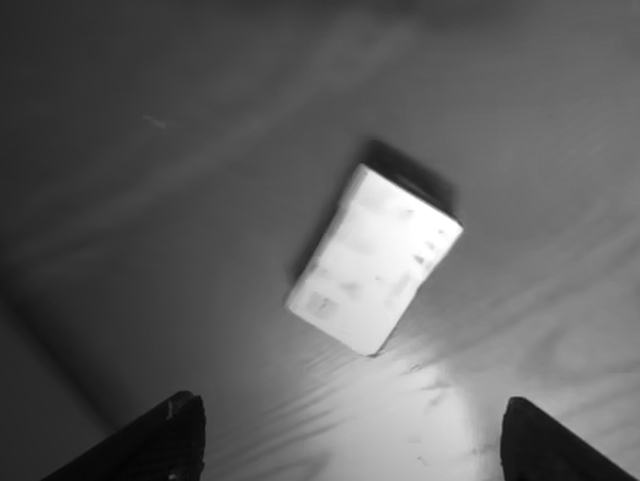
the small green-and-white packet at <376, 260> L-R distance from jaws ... 0.014 metres right.
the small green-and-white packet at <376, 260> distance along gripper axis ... 0.150 metres.
